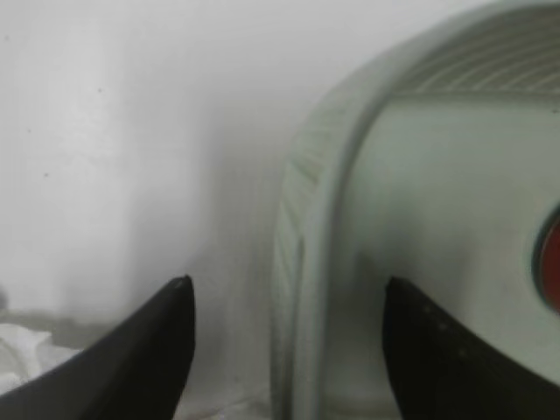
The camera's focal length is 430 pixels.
Operator: Does pixel [157, 199] lie beyond 7 cm of the camera? True or false?
Robot: True
Operator: distance from camera to pixel [352, 76] (centimeters)? Reply in plain English.
Robot: 14.8 cm from the camera.
Operator: Tell me the distance from the viewpoint to pixel [332, 79]. In centimeters, please. Reply in plain English.
Robot: 14.6 cm from the camera.
Operator: What is the direct line distance between pixel [206, 189] and pixel [157, 199] (centimeters)? Reply in plain English.
Robot: Approximately 1.6 cm.
Operator: depth from camera for pixel [206, 189]
In centimeters, please. Reply in plain English.
Robot: The depth is 14.4 cm.
Operator: What distance is pixel [493, 124] from the camera at (centimeters)? Reply in plain English.
Robot: Depth: 15.3 cm.
